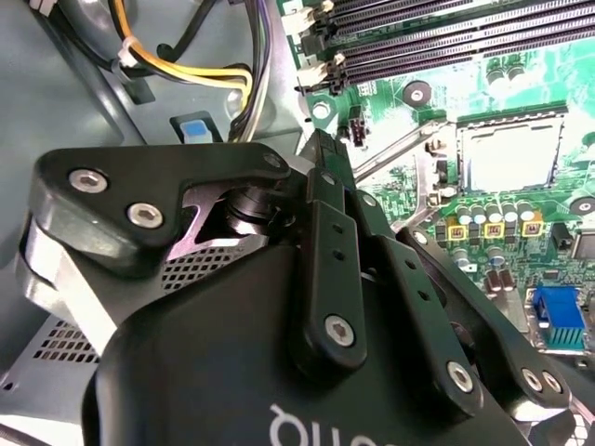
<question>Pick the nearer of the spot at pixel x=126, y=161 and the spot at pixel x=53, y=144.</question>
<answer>The spot at pixel x=126, y=161 is nearer.</answer>
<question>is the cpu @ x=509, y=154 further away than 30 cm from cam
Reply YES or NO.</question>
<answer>NO</answer>
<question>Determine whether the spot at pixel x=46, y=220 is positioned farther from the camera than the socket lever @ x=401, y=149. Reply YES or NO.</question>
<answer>NO</answer>
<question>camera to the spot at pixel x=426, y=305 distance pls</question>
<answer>Roughly 8.7 cm.</answer>
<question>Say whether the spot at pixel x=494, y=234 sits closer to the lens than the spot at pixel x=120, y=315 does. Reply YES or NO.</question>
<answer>NO</answer>
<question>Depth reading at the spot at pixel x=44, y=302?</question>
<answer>Looks like 8.6 cm.</answer>
